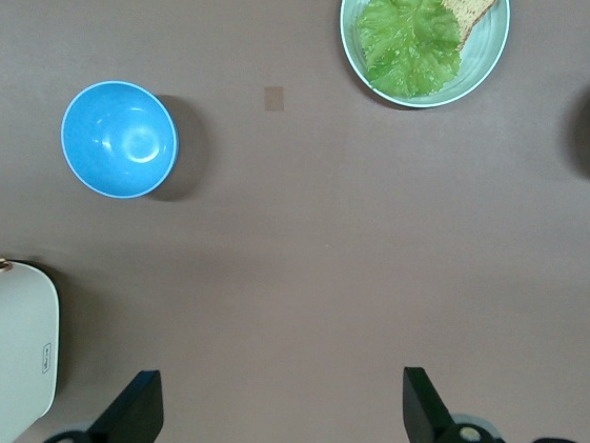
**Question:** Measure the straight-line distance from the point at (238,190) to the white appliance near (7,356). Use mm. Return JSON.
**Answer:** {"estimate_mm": 326}

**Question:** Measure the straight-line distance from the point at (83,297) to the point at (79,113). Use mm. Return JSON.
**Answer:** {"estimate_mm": 251}

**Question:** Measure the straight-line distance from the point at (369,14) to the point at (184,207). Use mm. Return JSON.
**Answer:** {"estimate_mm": 329}

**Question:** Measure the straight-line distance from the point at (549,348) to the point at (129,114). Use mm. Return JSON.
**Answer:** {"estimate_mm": 646}

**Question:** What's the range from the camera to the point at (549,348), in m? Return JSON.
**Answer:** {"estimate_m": 0.553}

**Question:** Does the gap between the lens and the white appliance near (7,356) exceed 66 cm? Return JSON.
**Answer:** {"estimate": false}

